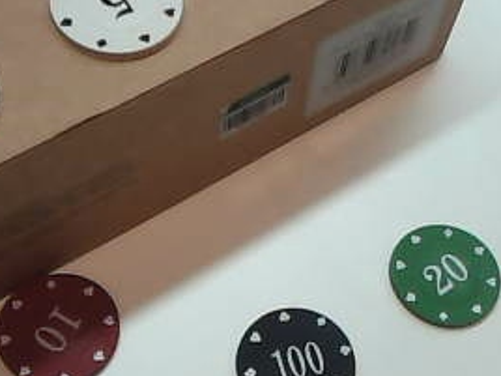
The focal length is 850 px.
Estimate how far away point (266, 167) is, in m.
0.31
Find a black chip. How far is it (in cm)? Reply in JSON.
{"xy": [298, 365], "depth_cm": 27.1}
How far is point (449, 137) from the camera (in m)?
0.32
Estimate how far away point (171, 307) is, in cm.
27.8
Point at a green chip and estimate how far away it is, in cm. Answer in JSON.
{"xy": [443, 275], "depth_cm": 29.2}
